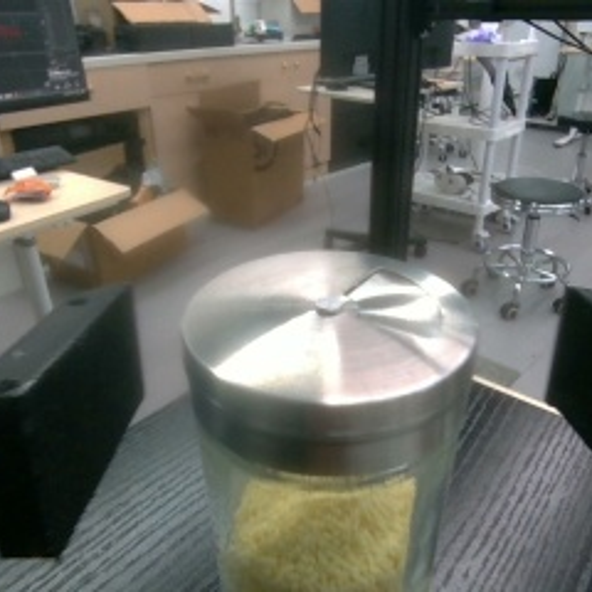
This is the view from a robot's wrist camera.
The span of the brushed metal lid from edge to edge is 0.042 metres.
